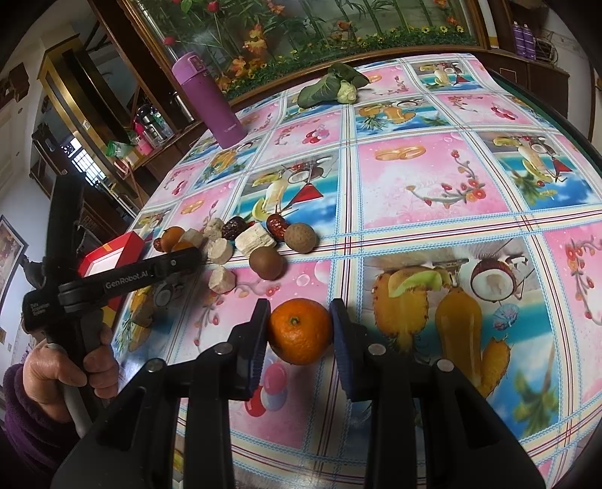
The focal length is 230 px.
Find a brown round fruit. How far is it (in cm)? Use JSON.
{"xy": [266, 262], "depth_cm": 16.3}
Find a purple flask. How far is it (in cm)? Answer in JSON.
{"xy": [189, 70], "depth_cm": 29.8}
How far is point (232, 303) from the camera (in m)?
0.175
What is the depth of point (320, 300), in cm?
14.7
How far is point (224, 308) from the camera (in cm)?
17.5
